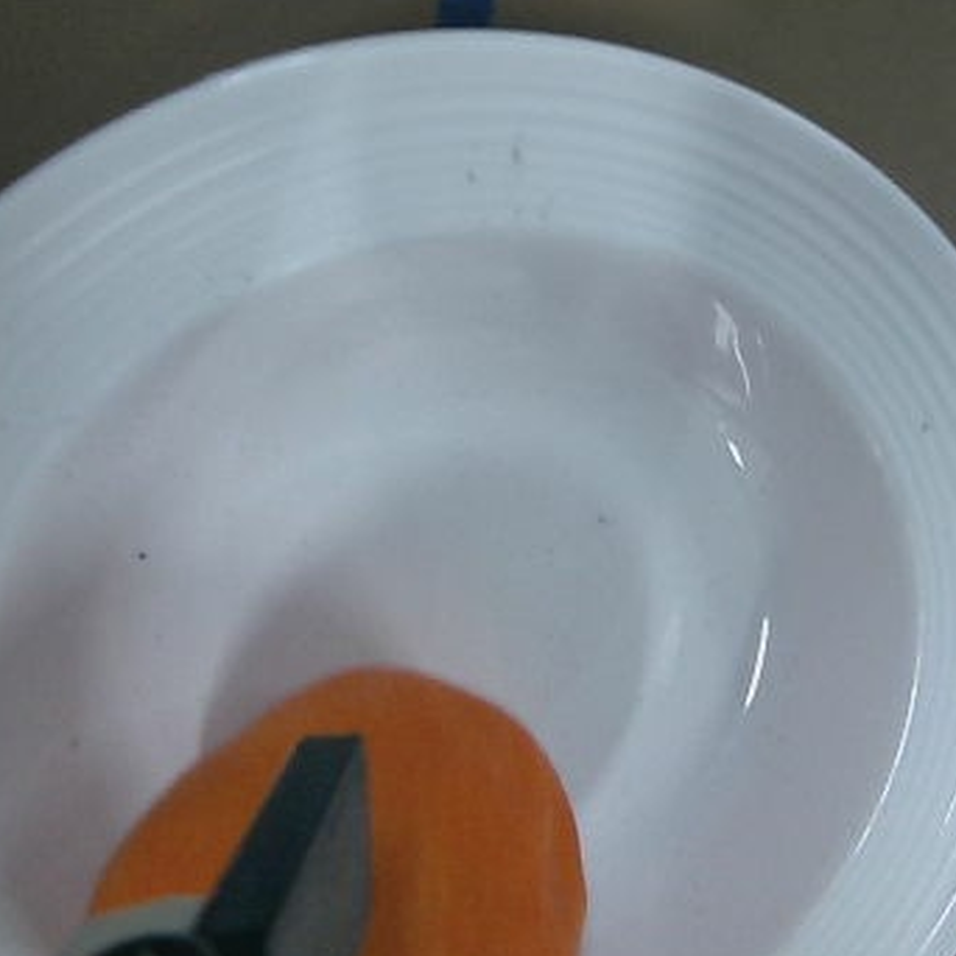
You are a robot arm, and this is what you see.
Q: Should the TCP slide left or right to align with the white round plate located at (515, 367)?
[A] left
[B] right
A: [A]
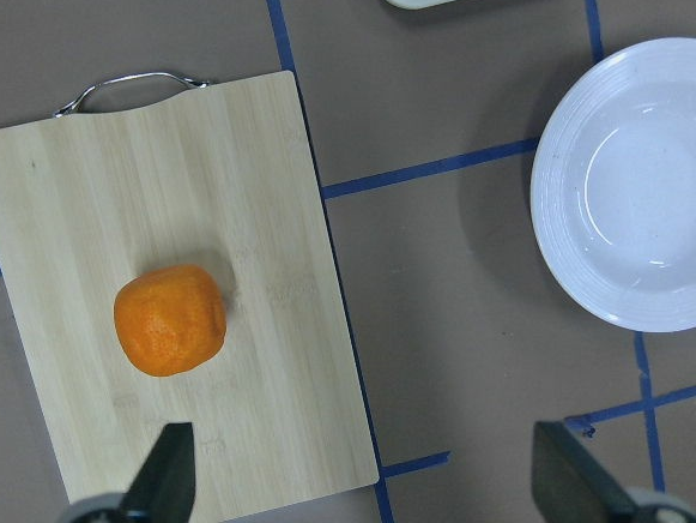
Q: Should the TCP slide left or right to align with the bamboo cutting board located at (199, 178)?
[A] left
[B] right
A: [A]
